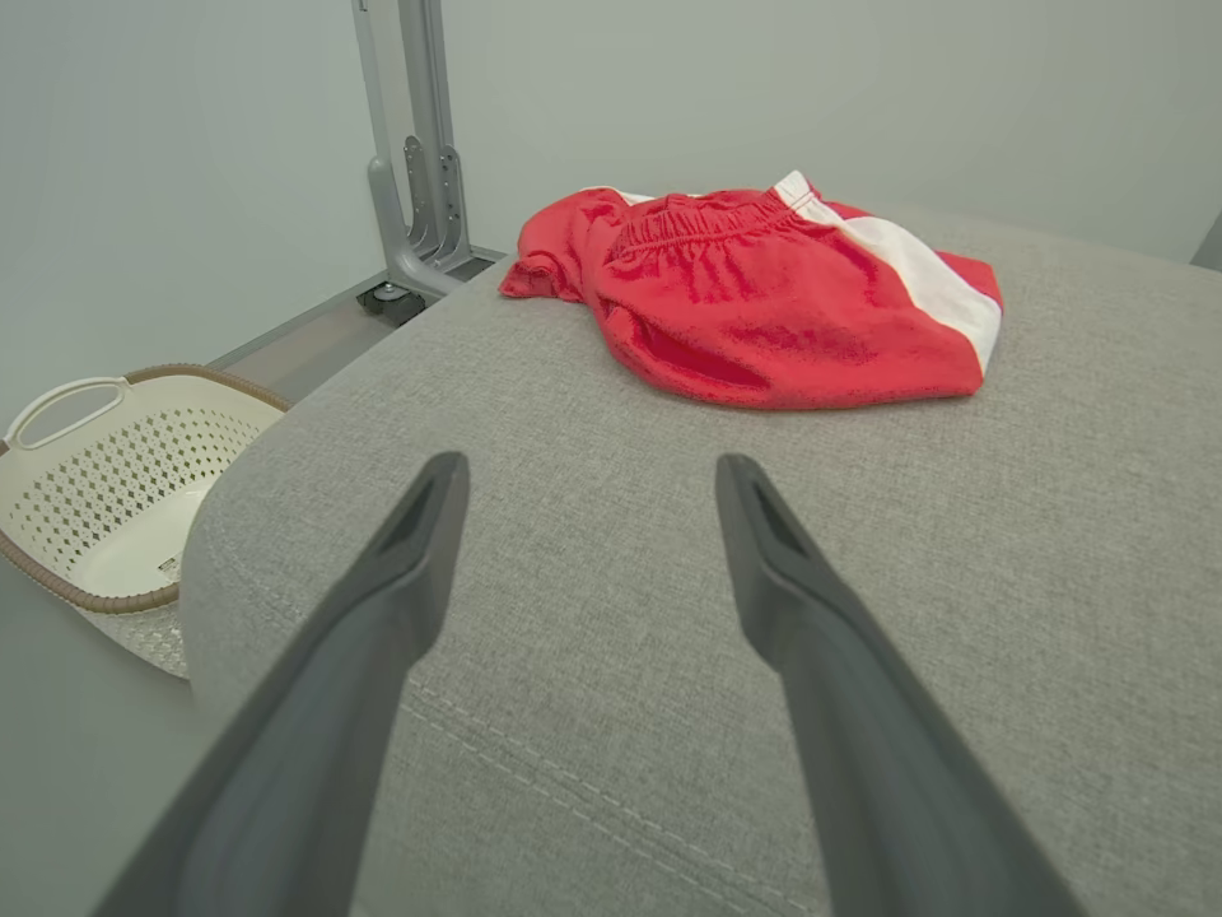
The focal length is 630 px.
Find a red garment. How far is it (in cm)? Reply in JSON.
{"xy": [773, 303], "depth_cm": 25.7}
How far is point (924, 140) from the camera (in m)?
0.69
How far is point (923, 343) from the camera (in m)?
0.26
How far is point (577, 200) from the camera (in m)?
0.42
